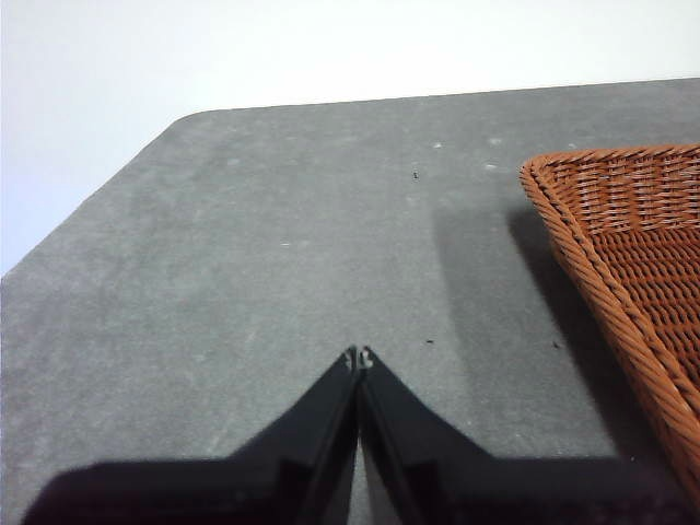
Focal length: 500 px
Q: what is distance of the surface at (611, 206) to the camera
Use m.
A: 0.368
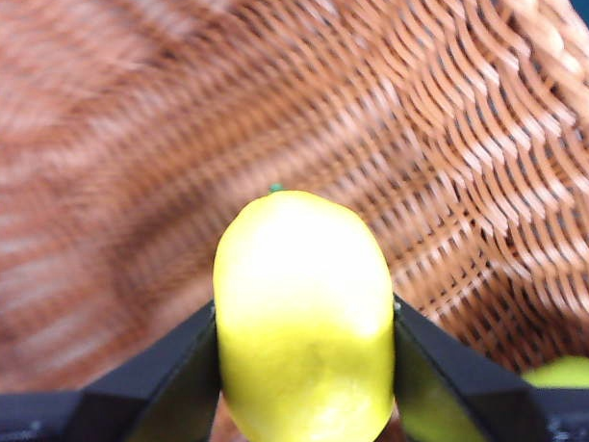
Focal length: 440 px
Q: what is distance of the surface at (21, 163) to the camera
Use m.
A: 0.166
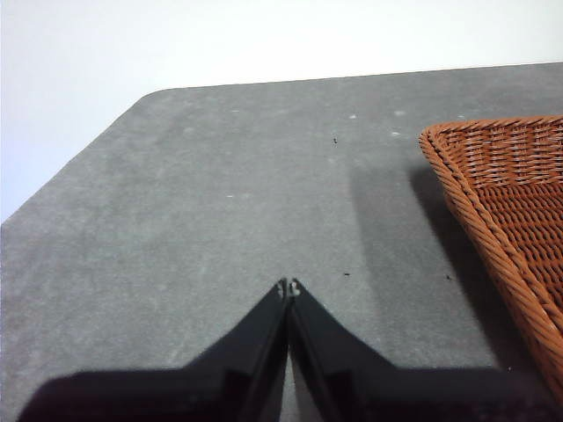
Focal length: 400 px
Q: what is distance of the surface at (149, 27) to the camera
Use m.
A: 0.695
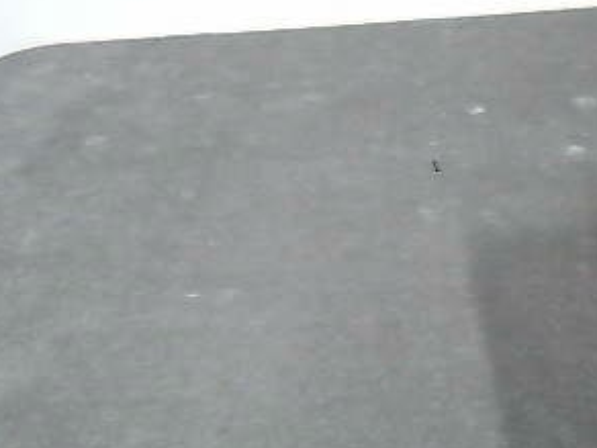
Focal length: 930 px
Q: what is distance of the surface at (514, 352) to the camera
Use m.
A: 0.350
